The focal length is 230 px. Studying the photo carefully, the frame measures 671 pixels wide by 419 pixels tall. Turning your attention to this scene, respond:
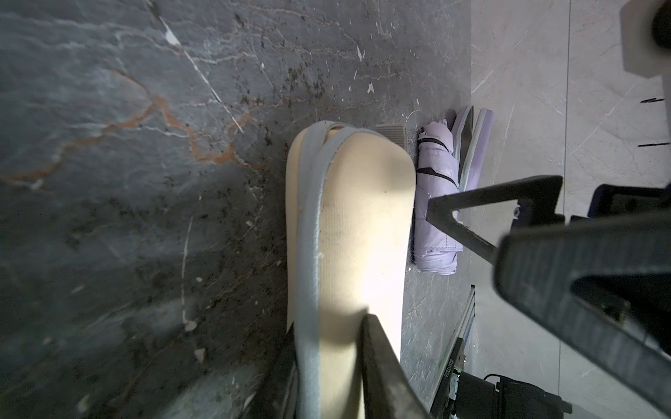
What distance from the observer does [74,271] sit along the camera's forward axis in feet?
0.204

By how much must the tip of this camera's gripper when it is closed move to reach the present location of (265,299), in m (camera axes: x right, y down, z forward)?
(-0.033, -0.007, 0.014)

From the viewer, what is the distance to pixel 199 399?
0.285 feet

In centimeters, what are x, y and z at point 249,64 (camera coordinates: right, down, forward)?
(-3.7, -5.5, 10.2)

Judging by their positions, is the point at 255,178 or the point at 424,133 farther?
the point at 424,133

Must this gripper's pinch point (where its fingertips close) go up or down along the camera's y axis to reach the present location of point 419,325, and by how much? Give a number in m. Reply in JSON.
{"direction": "down", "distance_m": 0.091}

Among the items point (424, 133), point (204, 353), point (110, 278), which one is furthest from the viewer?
point (424, 133)

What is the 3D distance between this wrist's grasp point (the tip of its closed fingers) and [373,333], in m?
0.019

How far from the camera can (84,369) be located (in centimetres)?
6.4

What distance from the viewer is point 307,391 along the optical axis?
0.068m

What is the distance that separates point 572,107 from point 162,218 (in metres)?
0.742

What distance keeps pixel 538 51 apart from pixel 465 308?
57.3 cm

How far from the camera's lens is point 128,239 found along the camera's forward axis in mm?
71

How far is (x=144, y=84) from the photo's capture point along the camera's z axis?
73 millimetres

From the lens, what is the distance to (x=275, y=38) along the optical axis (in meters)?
0.112

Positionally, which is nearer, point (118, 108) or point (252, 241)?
point (118, 108)

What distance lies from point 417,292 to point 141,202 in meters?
0.280

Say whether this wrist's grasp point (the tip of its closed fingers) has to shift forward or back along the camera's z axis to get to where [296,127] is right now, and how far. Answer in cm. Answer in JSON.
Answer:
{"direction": "forward", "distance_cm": 2.9}

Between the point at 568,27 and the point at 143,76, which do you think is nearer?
the point at 143,76

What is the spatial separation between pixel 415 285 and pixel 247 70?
10.18 inches

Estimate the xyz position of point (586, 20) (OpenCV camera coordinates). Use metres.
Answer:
(0.520, -0.347, 0.483)

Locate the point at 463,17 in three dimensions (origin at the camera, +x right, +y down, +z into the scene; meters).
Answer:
(0.270, -0.358, 0.489)

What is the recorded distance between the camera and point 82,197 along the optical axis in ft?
0.207

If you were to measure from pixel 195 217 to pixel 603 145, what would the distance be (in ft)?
2.423

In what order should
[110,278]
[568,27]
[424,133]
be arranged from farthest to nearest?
[568,27] > [424,133] > [110,278]

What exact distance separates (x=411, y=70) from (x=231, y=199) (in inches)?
9.50

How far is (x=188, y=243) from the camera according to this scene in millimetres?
83
